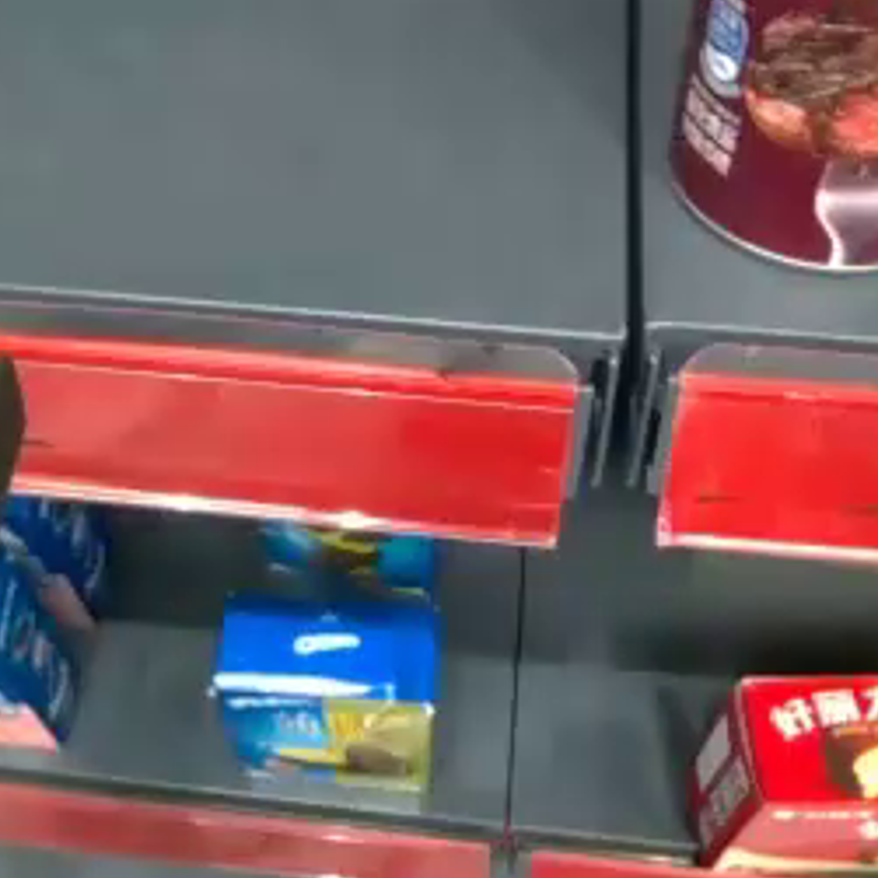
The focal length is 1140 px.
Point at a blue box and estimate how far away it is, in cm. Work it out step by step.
Pixel: (327, 676)
Edge pixels: (214, 678), (434, 698)
Size in pixels = sqrt((434 - 214)^2 + (698 - 678)^2) = 221 px
True size: about 8.9 cm
Depth = focal length * true size / size in pixels = 1140 * 8.9 / 221 = 45.9 cm
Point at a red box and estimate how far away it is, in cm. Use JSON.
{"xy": [862, 771], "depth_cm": 45.4}
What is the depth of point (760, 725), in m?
0.466
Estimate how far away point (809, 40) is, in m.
0.191
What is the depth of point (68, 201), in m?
0.255
